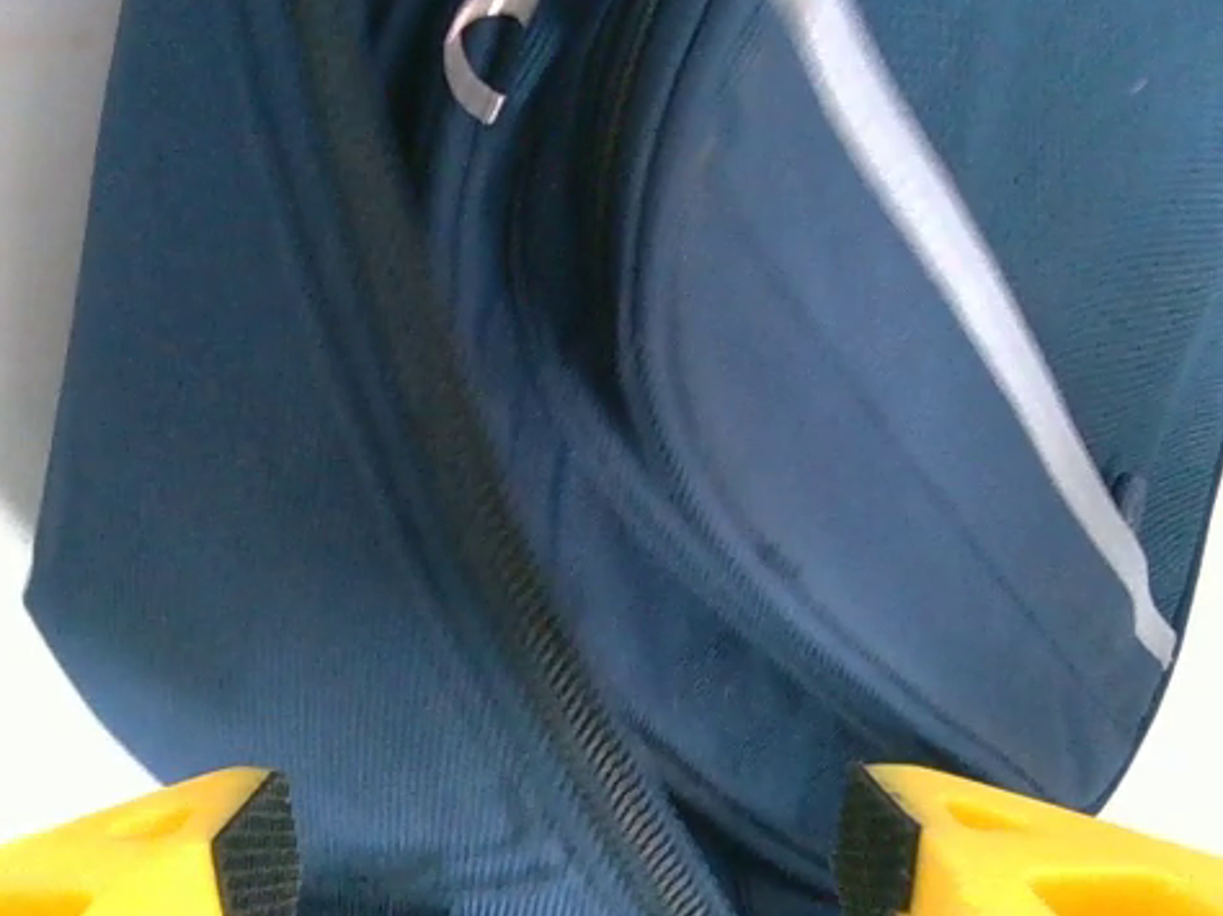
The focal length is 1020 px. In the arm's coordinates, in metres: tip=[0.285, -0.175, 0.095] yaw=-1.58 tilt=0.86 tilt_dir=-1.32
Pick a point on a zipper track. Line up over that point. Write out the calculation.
Zipper track: at (628, 816)
Spot straight below the gripper: (479, 761)
Gap right in the image ≈ 0.009 m
Gap up in the image ≈ -0.006 m
Image right, in the arm's axes = (cos(yaw), sin(yaw)) = (cos(-1.58), sin(-1.58)) = (-0.009, -1.000)
Image up, in the arm's axes = (-sin(yaw), cos(yaw)) = (1.000, -0.009)
Move = gap right × image right + gap up × image up = 0.009 × (-0.009, -1.000) + (-0.006) × (1.000, -0.009) = (-0.006, -0.009) m
New position = tip + move = (0.285, -0.175) + (-0.006, -0.009) = (0.279, -0.184) m
Distance to move = √((-0.006)² + (-0.009)²) = 0.011 m
Lined up already (within 0.02 m)? 0.011 < 0.02, so yes
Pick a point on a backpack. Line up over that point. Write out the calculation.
Backpack: at (610, 119)
Spot straight below the gripper: (479, 761)
Gap right in the image ≈ 0.034 m
Gap up in the image ≈ 0.061 m
Image right, in the arm's axes = (cos(yaw), sin(yaw)) = (cos(-1.58), sin(-1.58)) = (-0.009, -1.000)
Image up, in the arm's axes = (-sin(yaw), cos(yaw)) = (1.000, -0.009)
Move = gap right × image right + gap up × image up = 0.034 × (-0.009, -1.000) + 0.061 × (1.000, -0.009) = (0.061, -0.035) m
New position = tip + move = (0.285, -0.175) + (0.061, -0.035) = (0.346, -0.210) m
Distance to move = √(0.061² + (-0.035)²) = 0.070 m
Lined up already (within 0.02 m)? 0.070 ≥ 0.02, so no
